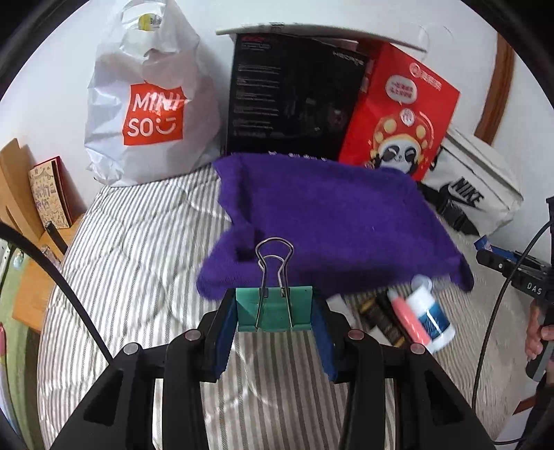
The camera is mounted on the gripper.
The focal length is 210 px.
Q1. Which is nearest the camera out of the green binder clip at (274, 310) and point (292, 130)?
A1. the green binder clip at (274, 310)

